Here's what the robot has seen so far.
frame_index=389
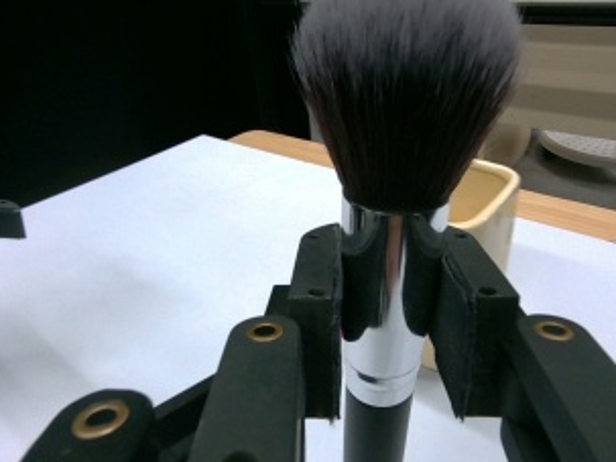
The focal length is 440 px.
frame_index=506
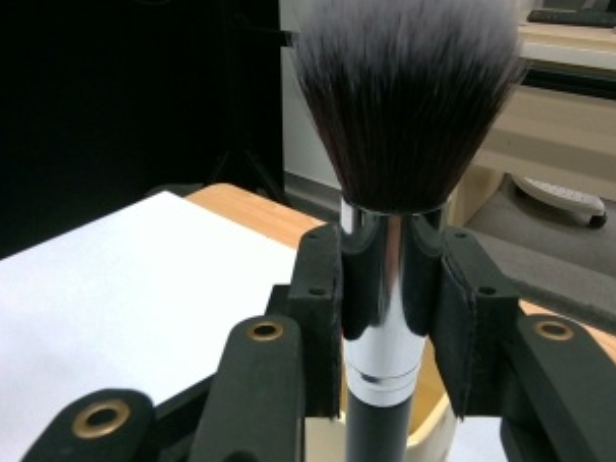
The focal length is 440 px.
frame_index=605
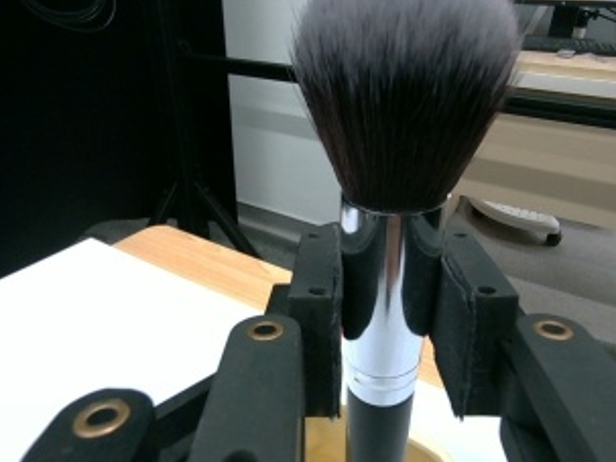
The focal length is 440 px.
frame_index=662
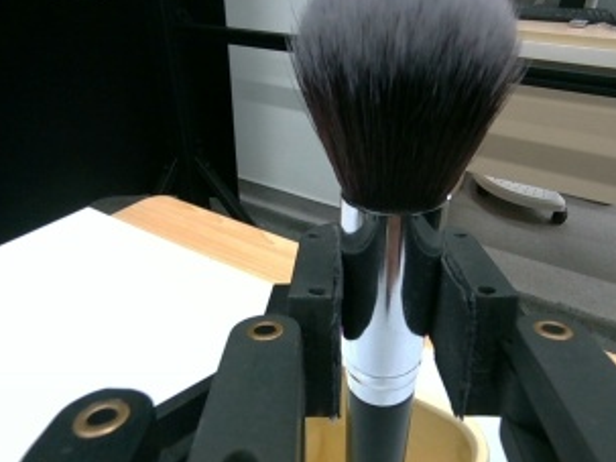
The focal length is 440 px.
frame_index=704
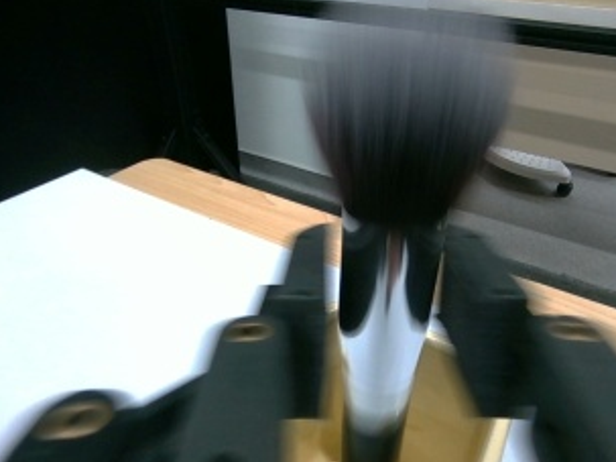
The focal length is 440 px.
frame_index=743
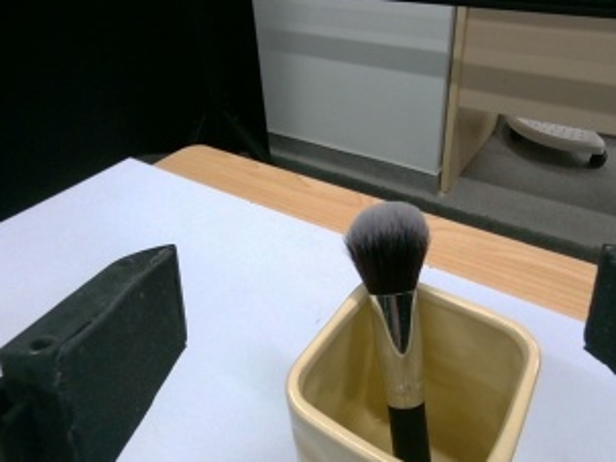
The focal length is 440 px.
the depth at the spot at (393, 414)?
Roughly 0.188 metres.
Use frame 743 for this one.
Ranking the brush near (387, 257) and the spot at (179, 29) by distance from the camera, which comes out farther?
The spot at (179, 29).
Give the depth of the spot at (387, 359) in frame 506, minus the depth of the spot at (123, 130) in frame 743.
-1.350 metres.
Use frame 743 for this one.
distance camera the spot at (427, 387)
Roughly 0.225 metres.
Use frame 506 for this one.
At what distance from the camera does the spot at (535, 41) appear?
Roughly 1.066 metres.
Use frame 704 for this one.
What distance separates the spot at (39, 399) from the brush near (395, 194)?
Roughly 0.291 metres.
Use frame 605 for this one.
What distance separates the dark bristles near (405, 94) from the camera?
Roughly 0.070 metres.
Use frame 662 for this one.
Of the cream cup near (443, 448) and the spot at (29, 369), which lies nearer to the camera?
The cream cup near (443, 448).
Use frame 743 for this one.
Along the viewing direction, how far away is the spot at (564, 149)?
Roughly 1.584 metres.
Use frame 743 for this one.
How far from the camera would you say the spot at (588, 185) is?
Roughly 1.507 metres.
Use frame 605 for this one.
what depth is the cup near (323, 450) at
Roughly 0.222 metres.
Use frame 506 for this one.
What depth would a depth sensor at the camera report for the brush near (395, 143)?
Roughly 0.073 metres.
